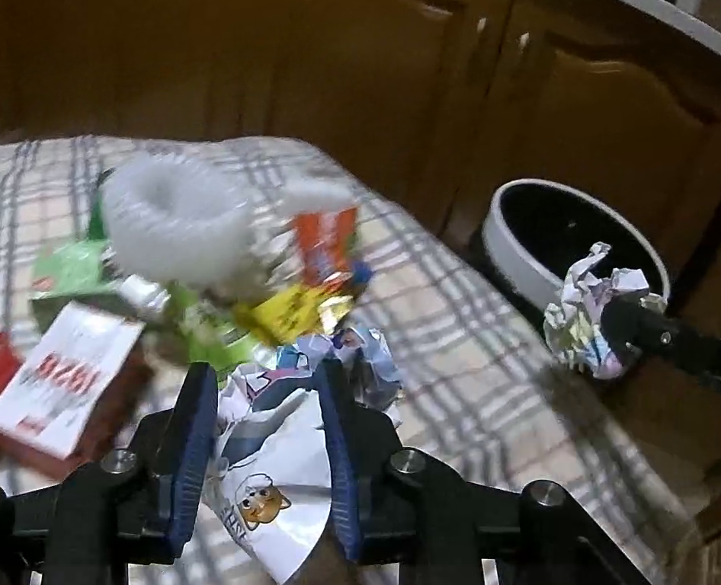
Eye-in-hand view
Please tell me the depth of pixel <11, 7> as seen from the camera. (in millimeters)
929mm
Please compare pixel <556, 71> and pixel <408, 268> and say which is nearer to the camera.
pixel <408, 268>
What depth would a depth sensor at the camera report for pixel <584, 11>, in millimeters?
565mm
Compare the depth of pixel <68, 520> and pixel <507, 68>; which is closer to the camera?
pixel <68, 520>
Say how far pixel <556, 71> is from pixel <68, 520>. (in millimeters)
781mm
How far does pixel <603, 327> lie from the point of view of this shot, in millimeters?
211mm
